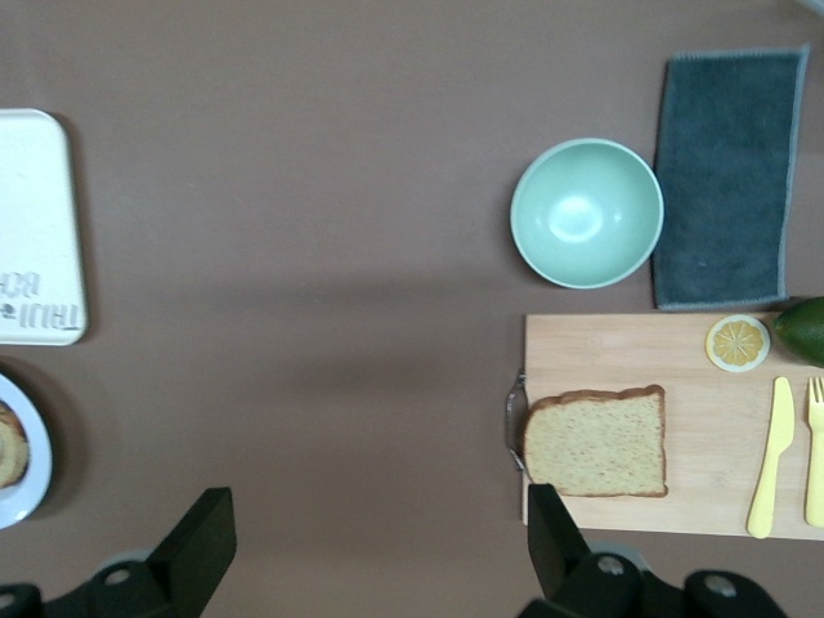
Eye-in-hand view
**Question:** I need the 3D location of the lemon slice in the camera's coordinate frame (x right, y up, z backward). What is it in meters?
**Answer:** (0.319, -0.033, -0.489)

